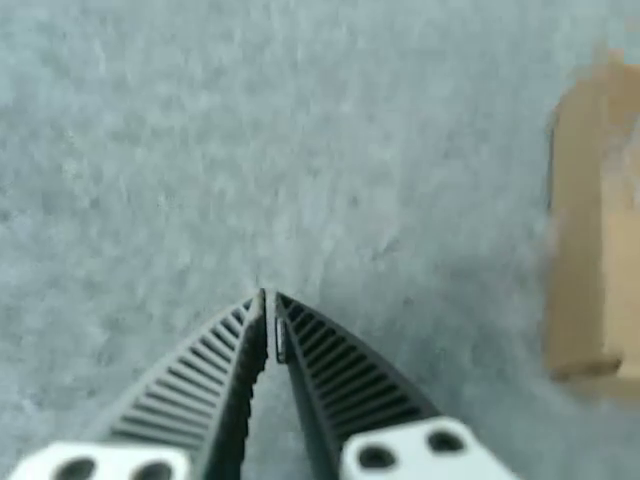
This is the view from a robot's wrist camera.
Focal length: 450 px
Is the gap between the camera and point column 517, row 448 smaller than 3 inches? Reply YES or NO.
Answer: NO.
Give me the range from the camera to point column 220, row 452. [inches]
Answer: 3.1 inches.
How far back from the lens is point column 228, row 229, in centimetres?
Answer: 18.5 centimetres.
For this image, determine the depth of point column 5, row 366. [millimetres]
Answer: 157 millimetres.
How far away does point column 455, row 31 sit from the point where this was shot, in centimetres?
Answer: 24.9 centimetres.
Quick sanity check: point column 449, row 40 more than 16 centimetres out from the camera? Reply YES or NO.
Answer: YES.
